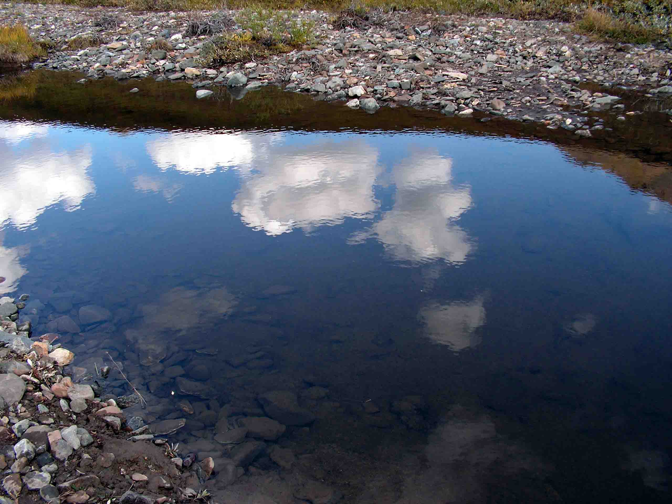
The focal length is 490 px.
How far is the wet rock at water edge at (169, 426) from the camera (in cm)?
370.3
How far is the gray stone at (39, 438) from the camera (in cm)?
330.3
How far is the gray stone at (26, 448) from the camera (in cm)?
315.0
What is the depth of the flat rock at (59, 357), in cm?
433.2
